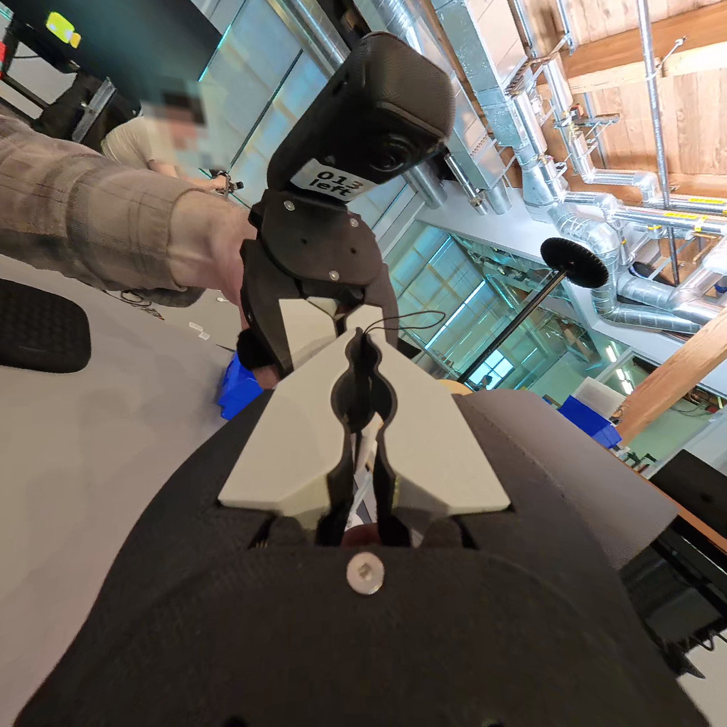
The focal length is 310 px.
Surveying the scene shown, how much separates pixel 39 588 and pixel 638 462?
4726mm

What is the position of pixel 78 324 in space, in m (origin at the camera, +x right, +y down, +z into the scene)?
(-0.445, -0.060, 0.475)

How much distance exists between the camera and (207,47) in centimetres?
261.4

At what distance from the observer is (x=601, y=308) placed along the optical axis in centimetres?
323.3

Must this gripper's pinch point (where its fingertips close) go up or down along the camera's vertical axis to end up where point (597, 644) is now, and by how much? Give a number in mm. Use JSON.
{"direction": "down", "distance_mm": 54}

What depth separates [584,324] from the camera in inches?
151.77

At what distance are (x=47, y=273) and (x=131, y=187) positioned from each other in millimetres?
520

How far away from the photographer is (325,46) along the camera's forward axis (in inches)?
136.04

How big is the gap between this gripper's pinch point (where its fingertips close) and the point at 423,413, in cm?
7.4

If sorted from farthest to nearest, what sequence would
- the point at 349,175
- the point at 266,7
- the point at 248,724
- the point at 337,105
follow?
the point at 266,7 > the point at 349,175 > the point at 337,105 > the point at 248,724

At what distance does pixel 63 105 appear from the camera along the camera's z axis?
1519mm

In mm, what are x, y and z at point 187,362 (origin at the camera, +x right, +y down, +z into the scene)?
(-356, -2, 618)

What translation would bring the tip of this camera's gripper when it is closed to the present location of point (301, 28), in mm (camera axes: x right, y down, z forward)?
(-692, -3705, 3235)

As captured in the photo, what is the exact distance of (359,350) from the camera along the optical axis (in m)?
0.12

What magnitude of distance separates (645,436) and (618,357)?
3.153 feet

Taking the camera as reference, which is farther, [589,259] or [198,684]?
[589,259]

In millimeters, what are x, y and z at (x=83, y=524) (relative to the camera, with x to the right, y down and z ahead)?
(-273, 157, 298)

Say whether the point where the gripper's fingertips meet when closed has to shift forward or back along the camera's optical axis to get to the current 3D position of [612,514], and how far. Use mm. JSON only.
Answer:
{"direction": "forward", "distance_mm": 251}

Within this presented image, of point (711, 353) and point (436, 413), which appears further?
point (711, 353)

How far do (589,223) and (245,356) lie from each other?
3.55 meters

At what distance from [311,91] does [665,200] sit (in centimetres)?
431.9

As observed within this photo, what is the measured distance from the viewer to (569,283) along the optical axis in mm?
3265

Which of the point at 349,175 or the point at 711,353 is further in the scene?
the point at 711,353

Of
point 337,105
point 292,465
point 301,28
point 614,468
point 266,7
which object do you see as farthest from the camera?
point 266,7

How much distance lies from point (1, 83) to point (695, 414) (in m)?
7.35

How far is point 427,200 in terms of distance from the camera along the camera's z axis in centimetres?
497.7

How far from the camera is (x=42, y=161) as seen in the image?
0.22 meters
